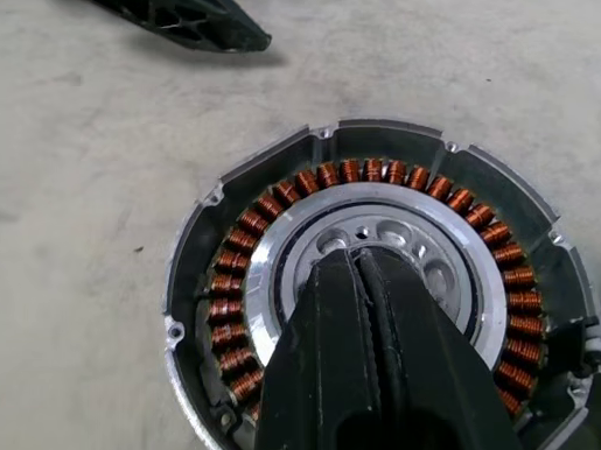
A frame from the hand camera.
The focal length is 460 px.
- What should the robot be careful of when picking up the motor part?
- Avoid scraping the copper windings.
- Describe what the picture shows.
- A black gripper reaches over a round motor housing with a ring of copper coils, lying on a pale grey surface with part of a dark object at the top edge.
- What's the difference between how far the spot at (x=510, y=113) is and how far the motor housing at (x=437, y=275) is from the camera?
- 0.051m.
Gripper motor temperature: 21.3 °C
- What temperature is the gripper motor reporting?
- 21.3 °C
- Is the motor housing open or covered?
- It is open, with the copper coils exposed.
